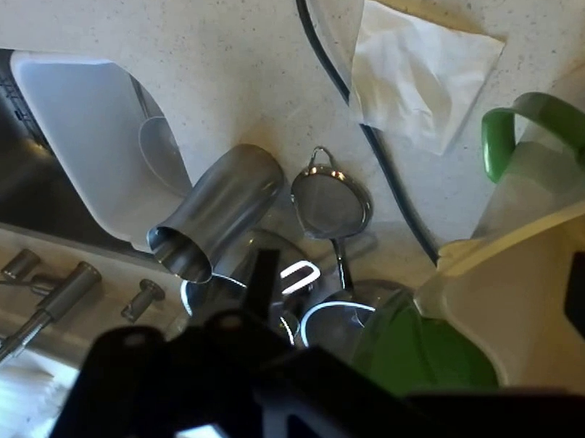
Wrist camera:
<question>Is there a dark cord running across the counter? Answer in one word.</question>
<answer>Yes</answer>
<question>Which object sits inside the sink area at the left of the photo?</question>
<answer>A whitish plastic tub is in the sink area.</answer>
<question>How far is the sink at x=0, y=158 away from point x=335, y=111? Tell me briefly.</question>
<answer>Between the sink at x=0, y=158 and point x=335, y=111, the distance is 96.6 centimeters.</answer>
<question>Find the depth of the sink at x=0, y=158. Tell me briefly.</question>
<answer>Looking through the camera, the sink at x=0, y=158 is about 122.0 centimeters away.</answer>
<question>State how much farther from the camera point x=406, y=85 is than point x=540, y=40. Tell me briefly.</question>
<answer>Point x=406, y=85 sits deeper in the scene than point x=540, y=40, by 7.3 centimeters.</answer>
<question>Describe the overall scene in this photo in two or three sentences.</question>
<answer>A speckled, light-coloured kitchen counter is seen from above, with a sink and tap at the left. Several kitchen items are spread over the counter, including a shiny metal cup, a small strainer, clear containers and a pitcher. Dark, blurry gripper parts cover some of the bottom of the view.</answer>
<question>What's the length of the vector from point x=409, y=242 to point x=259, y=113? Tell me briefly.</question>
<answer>Measured point to point, point x=409, y=242 and point x=259, y=113 are 23.1 centimeters apart.</answer>
